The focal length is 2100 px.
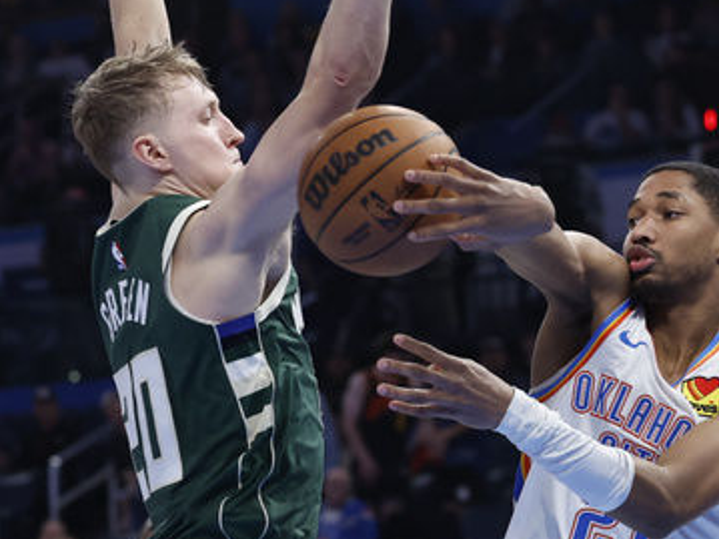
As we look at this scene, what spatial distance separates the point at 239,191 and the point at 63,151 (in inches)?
715

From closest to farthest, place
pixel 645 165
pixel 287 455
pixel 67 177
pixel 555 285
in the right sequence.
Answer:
pixel 287 455 < pixel 555 285 < pixel 645 165 < pixel 67 177

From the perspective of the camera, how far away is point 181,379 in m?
4.63

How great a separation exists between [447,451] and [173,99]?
11667 millimetres

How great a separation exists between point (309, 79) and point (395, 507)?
11.6m

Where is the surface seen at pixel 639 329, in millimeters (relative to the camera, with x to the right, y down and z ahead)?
(747, 160, 5566)

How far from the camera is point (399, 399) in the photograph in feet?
15.1

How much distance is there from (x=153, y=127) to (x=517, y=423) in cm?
108

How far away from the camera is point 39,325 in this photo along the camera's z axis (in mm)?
19304

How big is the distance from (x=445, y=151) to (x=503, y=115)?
15.7 m

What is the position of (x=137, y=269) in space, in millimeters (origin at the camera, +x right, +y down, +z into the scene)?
(-496, 0, 4709)

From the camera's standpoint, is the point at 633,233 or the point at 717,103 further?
the point at 717,103

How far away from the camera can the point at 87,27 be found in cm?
2483

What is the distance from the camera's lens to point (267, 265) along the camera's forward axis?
456cm

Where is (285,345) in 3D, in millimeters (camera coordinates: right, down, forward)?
(-166, 171, 4708)

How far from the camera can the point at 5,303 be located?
63.9 feet

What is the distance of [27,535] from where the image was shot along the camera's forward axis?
58.0ft

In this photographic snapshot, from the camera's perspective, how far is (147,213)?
4717 mm

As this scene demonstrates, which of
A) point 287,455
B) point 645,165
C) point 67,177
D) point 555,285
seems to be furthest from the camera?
point 67,177

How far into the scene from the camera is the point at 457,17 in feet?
73.7

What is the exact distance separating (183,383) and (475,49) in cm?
1732

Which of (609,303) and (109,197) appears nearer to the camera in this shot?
(609,303)

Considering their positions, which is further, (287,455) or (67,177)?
(67,177)
